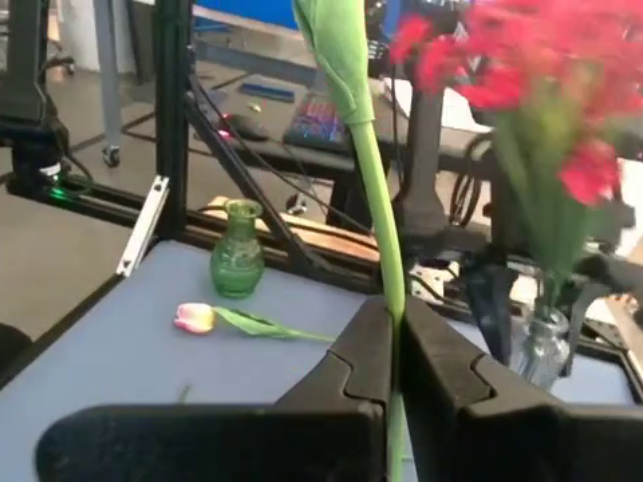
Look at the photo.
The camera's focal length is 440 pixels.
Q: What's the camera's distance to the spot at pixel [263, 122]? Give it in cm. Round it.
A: 105 cm.
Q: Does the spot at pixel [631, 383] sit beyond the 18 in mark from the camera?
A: Yes.
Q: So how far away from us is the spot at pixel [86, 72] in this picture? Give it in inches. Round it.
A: 153 in.
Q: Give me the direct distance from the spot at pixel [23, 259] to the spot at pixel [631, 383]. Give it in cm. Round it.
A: 207 cm.
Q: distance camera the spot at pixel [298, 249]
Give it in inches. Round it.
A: 26 in.
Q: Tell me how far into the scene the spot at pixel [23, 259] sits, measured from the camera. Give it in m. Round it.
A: 1.83 m.
